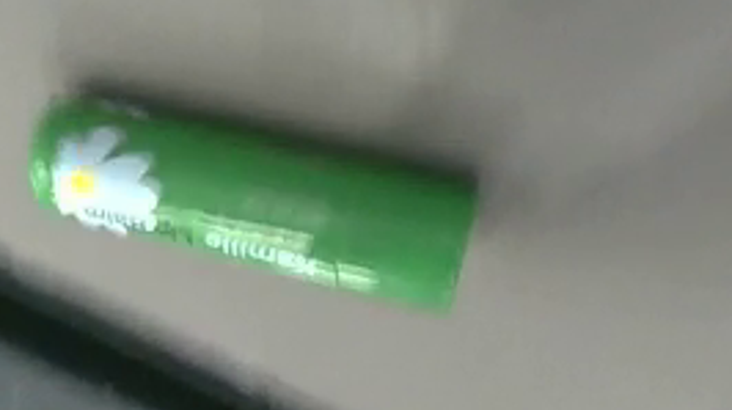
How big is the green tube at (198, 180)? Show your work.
Physical span ≈ 7.3 cm
Edge pixels: (30, 141), (469, 243)
Span in pixels = sqrt((469 - 30)^2 + (243 - 141)^2) = 451 px
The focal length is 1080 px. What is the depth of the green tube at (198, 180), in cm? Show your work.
Depth = focal length * physical span / span in pixels = 1080 * 7.3 / 451 = 17.5 cm
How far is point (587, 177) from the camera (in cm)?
15.7
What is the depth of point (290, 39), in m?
0.151
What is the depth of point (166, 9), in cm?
15.3
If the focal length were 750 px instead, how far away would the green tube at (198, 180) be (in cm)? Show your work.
Depth = focal length * physical span / span in pixels = 750 * 7.3 / 451 = 12.1 cm
